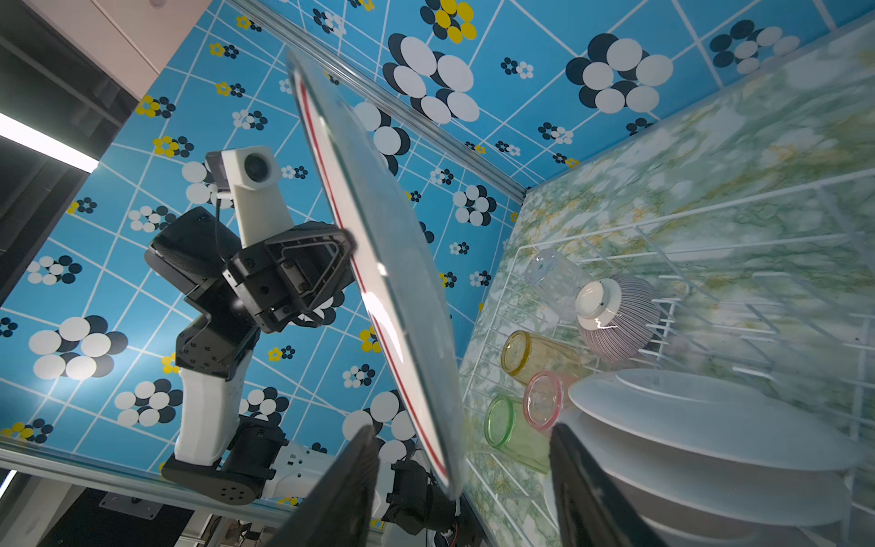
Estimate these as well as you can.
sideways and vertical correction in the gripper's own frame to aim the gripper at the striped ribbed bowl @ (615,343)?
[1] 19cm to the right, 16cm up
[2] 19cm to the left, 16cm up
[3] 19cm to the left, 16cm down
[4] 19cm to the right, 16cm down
4

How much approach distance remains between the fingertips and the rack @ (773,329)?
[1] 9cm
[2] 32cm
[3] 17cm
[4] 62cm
3

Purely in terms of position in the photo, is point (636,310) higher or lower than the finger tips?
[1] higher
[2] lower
1

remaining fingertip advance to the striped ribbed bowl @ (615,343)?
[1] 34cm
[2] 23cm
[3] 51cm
2

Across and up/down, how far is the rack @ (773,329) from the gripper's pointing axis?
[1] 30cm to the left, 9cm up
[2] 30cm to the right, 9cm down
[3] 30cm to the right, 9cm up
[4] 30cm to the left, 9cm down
2

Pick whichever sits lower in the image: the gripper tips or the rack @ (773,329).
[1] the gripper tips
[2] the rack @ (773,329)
1

